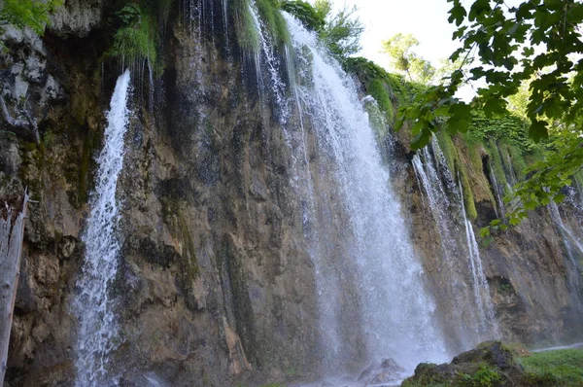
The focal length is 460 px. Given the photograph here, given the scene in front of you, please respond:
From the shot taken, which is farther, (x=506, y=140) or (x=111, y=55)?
(x=506, y=140)

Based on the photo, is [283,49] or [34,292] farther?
[283,49]

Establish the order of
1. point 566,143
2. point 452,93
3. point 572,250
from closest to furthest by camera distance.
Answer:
point 452,93 → point 566,143 → point 572,250

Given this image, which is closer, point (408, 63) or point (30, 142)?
point (30, 142)

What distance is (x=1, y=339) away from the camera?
414 cm

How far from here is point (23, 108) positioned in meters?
7.34

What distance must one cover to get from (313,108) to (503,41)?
10.0 metres

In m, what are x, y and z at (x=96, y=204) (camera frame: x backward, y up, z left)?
(-8.35, -0.20, 3.52)

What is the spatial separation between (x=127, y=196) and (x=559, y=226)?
1704cm

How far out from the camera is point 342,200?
12.2 meters

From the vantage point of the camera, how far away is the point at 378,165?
13672mm

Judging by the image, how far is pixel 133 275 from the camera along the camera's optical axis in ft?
27.0

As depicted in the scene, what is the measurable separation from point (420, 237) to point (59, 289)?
33.1ft

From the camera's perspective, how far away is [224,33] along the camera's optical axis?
1103cm

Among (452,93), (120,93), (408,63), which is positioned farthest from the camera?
(408,63)

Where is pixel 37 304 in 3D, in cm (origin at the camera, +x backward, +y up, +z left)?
(-679, -163, 373)

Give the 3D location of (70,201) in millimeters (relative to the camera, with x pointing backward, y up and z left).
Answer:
(-8047, -144, 3845)

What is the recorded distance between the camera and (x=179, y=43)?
33.9 ft

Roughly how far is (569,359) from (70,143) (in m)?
10.1

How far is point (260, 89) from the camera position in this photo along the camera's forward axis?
11.4 metres

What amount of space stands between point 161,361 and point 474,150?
48.2 feet

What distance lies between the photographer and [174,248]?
8922 millimetres

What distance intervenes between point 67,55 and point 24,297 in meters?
4.80
